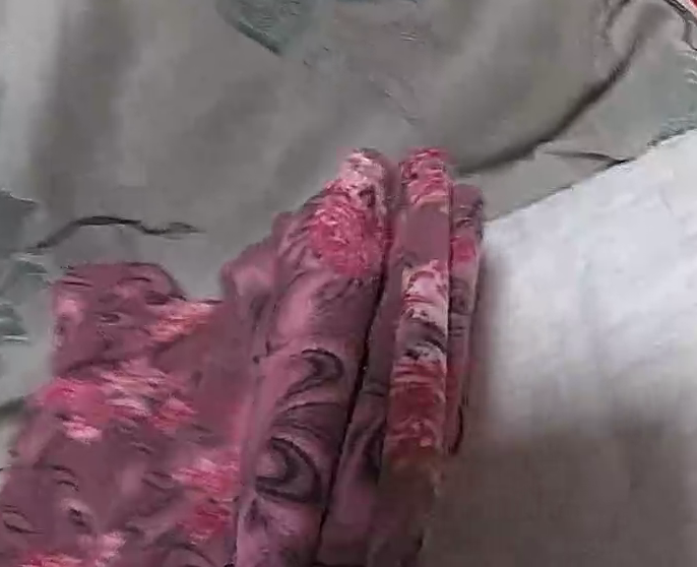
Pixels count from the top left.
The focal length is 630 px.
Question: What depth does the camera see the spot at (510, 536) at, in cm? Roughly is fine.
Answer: About 16 cm

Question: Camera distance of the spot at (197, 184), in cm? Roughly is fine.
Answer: About 26 cm

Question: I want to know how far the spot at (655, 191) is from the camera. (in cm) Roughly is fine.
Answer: About 20 cm

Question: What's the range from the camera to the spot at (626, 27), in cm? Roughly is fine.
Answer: About 22 cm

